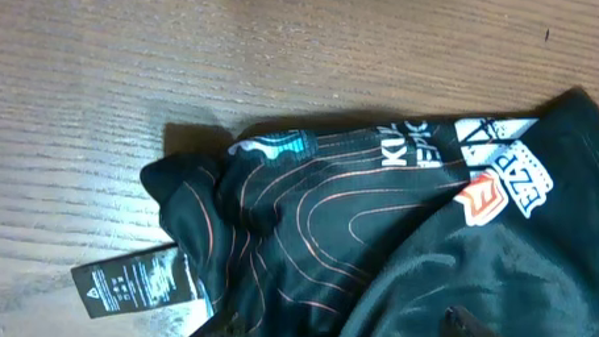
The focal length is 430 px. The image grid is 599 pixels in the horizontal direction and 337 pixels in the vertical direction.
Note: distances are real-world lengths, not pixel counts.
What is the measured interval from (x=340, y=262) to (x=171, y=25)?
0.139 meters

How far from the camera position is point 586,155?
0.695 ft

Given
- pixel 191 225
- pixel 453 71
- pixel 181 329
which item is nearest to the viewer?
pixel 191 225

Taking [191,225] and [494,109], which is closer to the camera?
[191,225]

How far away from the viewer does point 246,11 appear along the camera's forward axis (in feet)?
0.637

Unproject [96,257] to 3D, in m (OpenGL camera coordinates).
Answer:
(-0.099, -0.044, -0.219)

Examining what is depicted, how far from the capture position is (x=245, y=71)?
202mm

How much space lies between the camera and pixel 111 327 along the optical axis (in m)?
0.231

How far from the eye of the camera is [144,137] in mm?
205

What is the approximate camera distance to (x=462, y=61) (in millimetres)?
213

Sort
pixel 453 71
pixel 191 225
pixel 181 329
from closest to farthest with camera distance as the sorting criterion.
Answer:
pixel 191 225, pixel 453 71, pixel 181 329

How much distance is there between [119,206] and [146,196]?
0.013 m

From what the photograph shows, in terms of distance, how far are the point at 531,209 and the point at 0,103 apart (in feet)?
0.818

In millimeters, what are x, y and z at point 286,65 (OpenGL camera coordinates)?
(-6, 48, -203)

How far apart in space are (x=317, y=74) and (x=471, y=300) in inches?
5.54

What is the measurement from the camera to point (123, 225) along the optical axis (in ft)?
0.708

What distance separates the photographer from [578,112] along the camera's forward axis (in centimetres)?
21.4

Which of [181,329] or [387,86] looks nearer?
[387,86]

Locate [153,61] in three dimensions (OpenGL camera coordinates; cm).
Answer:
(-6.3, 4.7, -19.6)

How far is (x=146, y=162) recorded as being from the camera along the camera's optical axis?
8.20 inches

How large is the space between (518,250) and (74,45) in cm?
22.7

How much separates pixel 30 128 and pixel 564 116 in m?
0.257

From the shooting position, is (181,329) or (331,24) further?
(181,329)
